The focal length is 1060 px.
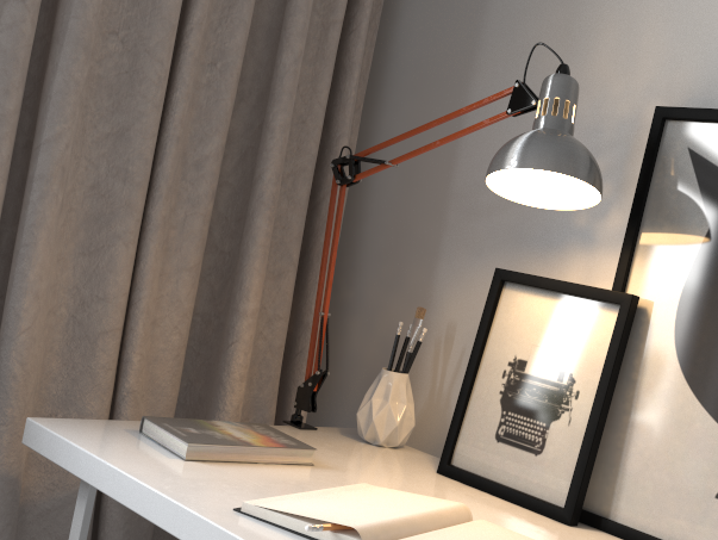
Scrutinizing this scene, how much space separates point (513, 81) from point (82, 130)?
724mm

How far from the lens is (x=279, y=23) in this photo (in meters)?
1.92

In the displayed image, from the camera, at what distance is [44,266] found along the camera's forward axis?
1.60 metres

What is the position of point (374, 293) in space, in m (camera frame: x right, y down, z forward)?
(0.03, 0.04, 2.01)

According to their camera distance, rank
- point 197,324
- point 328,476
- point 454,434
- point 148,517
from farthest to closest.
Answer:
point 197,324, point 454,434, point 328,476, point 148,517

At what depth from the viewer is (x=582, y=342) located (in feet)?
5.02

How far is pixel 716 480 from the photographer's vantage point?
137 centimetres

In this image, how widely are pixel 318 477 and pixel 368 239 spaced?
26.4 inches

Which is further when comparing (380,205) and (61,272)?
(380,205)

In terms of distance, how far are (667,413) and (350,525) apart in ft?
1.74

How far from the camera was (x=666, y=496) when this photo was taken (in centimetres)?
142

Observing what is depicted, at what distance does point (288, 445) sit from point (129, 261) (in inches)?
16.7

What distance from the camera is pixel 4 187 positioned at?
1.58 metres

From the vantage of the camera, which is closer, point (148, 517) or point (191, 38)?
point (148, 517)

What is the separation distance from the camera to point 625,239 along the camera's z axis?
5.03 ft

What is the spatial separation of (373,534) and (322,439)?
24.0 inches

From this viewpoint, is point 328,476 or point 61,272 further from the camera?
point 61,272

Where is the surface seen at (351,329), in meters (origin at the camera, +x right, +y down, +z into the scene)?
(-0.01, 0.11, 2.04)

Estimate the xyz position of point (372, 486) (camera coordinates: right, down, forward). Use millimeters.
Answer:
(18, 287, 1408)

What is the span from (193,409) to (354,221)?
1.57 feet

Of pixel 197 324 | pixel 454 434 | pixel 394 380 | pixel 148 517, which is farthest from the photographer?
pixel 197 324

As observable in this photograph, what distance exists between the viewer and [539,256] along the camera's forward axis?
1728 millimetres

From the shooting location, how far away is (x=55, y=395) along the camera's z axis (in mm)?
1693
